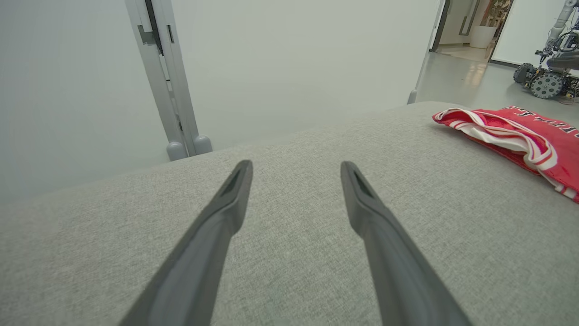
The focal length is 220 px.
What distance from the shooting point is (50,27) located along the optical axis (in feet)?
1.18

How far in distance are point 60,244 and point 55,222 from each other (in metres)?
0.04

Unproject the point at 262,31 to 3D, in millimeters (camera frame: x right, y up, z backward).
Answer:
(-66, 310, -549)

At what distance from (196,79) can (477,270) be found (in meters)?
0.58

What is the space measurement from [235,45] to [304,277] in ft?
1.77

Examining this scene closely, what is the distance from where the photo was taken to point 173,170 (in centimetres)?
25.6

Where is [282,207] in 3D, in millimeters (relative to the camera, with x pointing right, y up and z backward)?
(-6, -47, -199)

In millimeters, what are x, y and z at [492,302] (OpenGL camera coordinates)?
(130, -94, -133)

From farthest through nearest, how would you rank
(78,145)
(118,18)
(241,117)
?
(241,117) > (78,145) > (118,18)

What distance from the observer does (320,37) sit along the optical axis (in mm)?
641

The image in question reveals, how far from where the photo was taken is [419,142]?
31.3 centimetres

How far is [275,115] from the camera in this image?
2.264 feet

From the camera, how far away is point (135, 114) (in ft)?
1.62

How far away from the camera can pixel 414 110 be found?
44.6 centimetres

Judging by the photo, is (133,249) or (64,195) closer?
(133,249)

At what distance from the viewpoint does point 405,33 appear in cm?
80.5

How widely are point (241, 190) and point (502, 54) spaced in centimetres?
443.6

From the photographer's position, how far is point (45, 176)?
0.45m

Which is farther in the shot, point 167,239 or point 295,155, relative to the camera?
point 295,155

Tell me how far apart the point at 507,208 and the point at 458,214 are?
57mm

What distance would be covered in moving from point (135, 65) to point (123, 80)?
0.04 metres

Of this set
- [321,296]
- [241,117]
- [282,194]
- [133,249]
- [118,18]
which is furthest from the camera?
[241,117]

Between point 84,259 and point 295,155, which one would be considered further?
point 295,155
